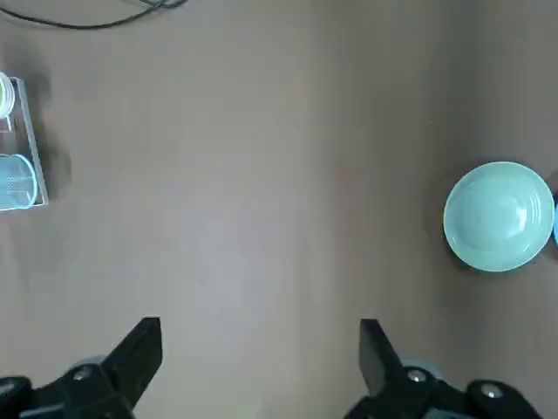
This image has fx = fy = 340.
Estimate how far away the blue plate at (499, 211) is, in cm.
55.0
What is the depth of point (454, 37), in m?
0.561
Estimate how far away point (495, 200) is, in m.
0.545
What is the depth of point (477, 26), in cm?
55.6
